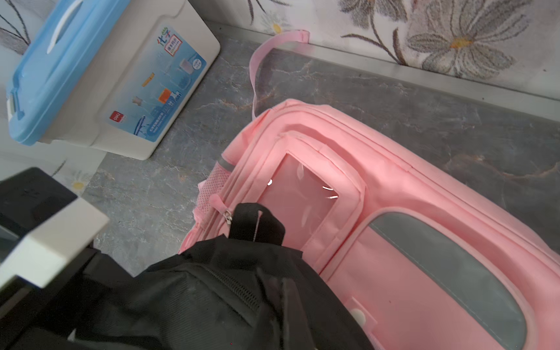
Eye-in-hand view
Q1. Let me know the depth of the spot at pixel (41, 90).
A1. around 28.1 cm

Q2. Let me know the depth of the spot at pixel (474, 18).
A2. around 20.5 cm

Q3. Let me know the depth of the spot at pixel (462, 244).
A3. around 15.5 cm

Q4. Let me know the depth of the sticker seen at (161, 85).
A4. around 38.6 cm

Q5. Let me know the depth of the box seen at (123, 63).
A5. around 32.6 cm

Q6. Let me know the depth of the spot at pixel (307, 46).
A6. around 35.0 cm

Q7. Checking: how far is the spot at pixel (455, 286) from my camera right now?
A7. around 15.4 cm

